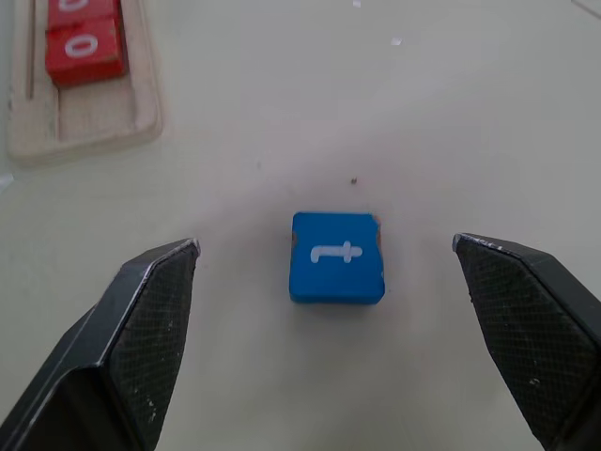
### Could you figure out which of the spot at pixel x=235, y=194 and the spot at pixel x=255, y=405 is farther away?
spot at pixel x=235, y=194

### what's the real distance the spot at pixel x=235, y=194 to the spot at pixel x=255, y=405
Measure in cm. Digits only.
7.1

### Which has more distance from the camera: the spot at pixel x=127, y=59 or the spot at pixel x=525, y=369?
spot at pixel x=127, y=59

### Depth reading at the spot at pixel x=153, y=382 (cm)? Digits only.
6.8

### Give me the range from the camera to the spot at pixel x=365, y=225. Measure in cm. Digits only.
11.7

